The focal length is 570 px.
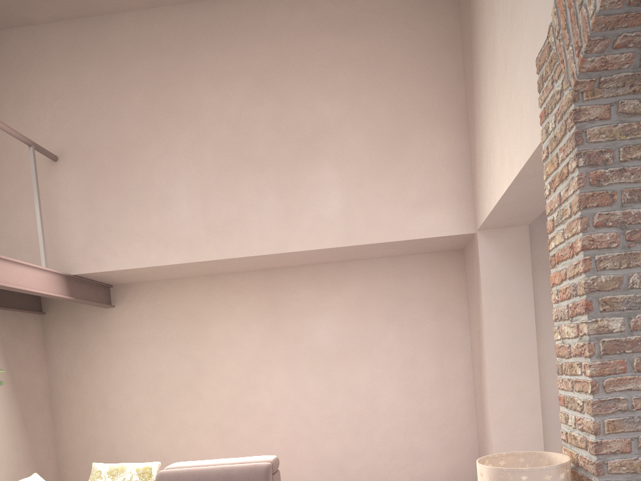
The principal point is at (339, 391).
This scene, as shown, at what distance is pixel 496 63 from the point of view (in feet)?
10.8

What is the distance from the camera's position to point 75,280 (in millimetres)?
4777

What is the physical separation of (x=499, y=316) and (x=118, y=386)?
355cm

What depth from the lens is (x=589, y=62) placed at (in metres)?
2.00

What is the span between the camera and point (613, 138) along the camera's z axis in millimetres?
2102

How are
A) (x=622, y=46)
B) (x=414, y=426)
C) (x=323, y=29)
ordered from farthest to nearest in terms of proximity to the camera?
1. (x=414, y=426)
2. (x=323, y=29)
3. (x=622, y=46)

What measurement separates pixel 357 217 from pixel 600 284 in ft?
8.80

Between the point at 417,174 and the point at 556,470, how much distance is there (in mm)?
2965

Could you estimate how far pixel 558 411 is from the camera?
445 centimetres

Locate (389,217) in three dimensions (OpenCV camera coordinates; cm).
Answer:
(39, -137, 447)

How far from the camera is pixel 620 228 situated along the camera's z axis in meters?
2.12

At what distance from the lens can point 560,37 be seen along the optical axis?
7.14 ft

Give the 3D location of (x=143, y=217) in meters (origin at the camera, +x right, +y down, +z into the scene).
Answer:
(-1.60, -1.43, 4.62)

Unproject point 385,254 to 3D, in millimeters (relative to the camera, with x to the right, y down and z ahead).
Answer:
(408, -1214, 5007)

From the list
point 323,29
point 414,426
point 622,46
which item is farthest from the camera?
point 414,426

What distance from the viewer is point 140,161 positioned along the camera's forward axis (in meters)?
4.60

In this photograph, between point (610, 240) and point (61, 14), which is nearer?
point (610, 240)

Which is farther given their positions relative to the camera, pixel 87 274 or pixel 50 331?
pixel 50 331

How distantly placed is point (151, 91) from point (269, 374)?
2514mm

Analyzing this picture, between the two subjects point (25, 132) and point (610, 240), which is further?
point (25, 132)

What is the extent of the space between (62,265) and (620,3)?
14.1 ft

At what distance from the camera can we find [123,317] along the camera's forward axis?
5383mm

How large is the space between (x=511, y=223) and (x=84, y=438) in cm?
429
